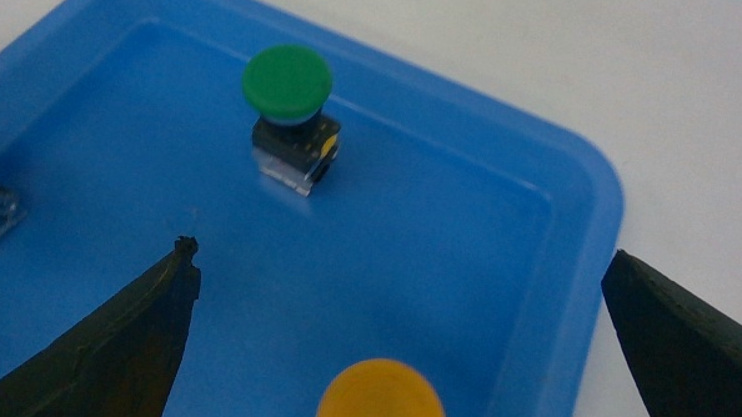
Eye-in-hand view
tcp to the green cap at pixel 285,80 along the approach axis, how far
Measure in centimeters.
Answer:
12.4 cm
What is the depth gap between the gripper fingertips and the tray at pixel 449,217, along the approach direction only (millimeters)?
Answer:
137 mm
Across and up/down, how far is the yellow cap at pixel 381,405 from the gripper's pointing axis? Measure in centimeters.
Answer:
left: 0.1 cm, down: 7.0 cm
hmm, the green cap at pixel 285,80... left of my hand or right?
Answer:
left
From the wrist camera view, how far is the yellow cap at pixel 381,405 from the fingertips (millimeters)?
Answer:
71 mm
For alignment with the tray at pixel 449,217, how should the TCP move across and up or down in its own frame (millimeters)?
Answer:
right: 39 mm, down: 94 mm
